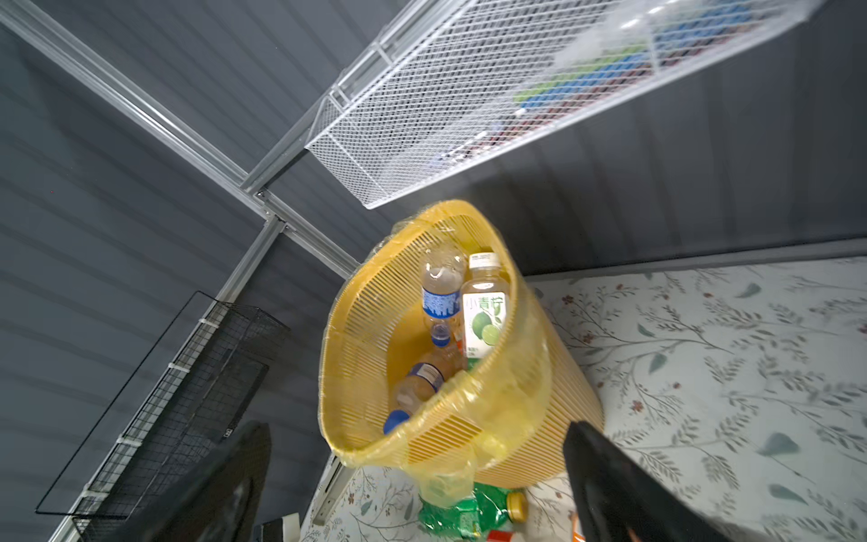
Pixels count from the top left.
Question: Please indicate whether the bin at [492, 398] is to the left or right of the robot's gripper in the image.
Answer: right

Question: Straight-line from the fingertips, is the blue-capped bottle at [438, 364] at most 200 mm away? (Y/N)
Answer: N

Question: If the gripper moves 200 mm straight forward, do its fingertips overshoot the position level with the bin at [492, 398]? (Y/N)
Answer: Y

